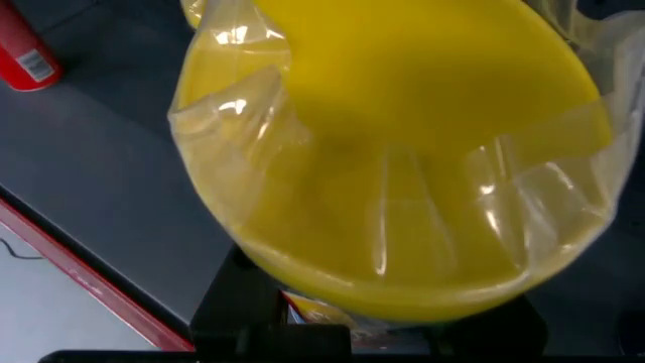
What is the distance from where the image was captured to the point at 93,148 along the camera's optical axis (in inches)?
14.56

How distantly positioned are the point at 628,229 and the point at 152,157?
488 mm

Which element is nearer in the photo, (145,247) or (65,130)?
(145,247)

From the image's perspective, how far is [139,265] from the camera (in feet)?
0.957

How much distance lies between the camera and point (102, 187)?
339mm

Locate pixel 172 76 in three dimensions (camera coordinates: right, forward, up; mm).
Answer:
(-197, 441, 143)

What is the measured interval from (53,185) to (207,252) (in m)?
0.188

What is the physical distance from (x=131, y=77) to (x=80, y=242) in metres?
0.241

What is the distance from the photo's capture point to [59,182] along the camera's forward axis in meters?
0.343

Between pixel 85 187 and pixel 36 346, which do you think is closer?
pixel 85 187

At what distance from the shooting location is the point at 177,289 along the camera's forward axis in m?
0.280

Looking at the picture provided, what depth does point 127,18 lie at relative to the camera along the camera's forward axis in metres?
0.514

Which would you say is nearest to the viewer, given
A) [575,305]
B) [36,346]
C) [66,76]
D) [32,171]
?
[575,305]

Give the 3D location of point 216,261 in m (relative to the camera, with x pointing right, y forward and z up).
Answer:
(-0.092, 0.295, -0.071)

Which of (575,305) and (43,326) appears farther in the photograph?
(43,326)

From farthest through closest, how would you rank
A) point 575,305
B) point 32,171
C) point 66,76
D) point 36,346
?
point 36,346 > point 66,76 > point 32,171 > point 575,305

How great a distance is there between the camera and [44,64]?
41.0 cm

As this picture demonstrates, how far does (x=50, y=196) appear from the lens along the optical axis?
0.333m

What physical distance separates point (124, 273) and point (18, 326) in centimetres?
129.8

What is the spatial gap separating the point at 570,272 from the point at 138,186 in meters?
0.426

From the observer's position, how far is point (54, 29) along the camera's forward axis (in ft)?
1.642

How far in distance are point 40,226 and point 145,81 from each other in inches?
8.46

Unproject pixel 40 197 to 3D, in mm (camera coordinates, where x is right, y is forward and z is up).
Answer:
(-281, 332, -15)
